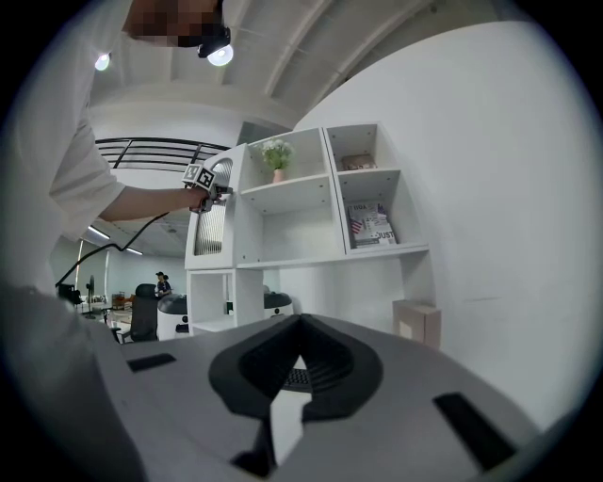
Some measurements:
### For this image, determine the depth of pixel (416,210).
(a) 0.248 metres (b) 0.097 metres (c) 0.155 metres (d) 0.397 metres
(d)

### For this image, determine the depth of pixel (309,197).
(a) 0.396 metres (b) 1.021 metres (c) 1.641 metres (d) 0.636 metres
(d)

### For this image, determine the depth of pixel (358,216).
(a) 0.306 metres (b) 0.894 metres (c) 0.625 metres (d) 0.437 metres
(c)

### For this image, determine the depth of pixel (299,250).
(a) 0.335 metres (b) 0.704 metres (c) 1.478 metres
(b)

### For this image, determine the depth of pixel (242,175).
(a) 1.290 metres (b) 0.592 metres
(b)

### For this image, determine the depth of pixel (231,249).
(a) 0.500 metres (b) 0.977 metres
(a)

